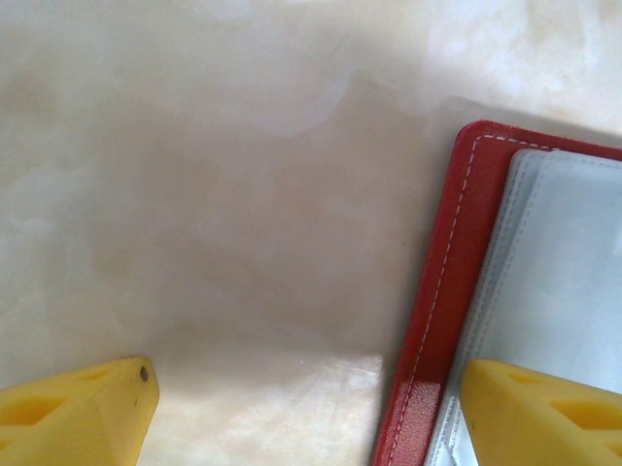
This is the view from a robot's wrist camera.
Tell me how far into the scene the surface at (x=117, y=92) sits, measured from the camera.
Its depth is about 3.0 inches.
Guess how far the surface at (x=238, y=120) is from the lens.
It's roughly 3.2 inches from the lens.
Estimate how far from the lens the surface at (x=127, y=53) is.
That's 3.0 inches.
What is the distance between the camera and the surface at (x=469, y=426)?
3.6 inches or so.
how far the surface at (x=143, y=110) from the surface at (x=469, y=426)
Best guess: 4.0 inches.
